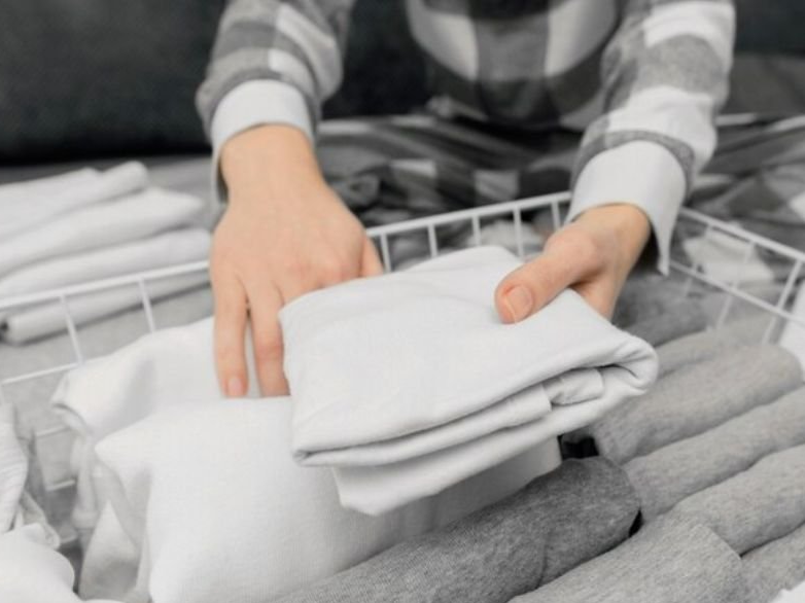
[request] Which is farther from the spot the photo was taken from, the folded laundry pile at <444, 377> or the spot at <12, 279>?
[reply] spot at <12, 279>
[request] Which is farther from the spot the photo was taken from, the spot at <290, 568> or the shirt cuff at <635, 187>?
[reply] shirt cuff at <635, 187>
[request] Which is farther from the spot the photo was taken from, the spot at <260, 204> or the spot at <16, 229>?
[reply] spot at <16, 229>
[request] Tell me the distance between the folded laundry pile at <444, 377> and the shirt cuff at <635, 187>. Measure in centimeters. Leave out the unit.
[reply] 30.6
[request] How long would a straight line from the spot at <12, 279> to the spot at <260, 204> be? Measure in centimeters. Leave out the unit.
[reply] 28.3
